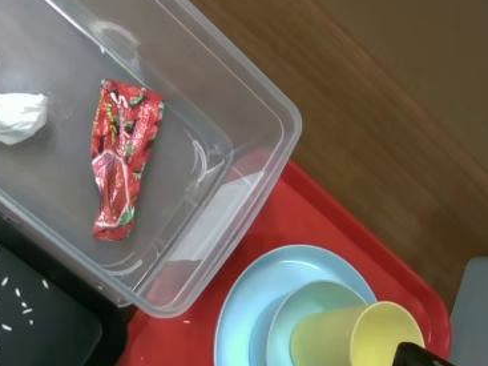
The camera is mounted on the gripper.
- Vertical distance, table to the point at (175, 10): 10 cm
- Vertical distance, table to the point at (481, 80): 5 cm
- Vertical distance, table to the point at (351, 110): 0 cm
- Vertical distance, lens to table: 35 cm
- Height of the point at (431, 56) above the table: 4 cm
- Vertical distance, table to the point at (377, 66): 0 cm
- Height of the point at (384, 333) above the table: 9 cm
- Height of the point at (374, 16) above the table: 3 cm
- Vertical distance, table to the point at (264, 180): 10 cm
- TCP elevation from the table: 26 cm
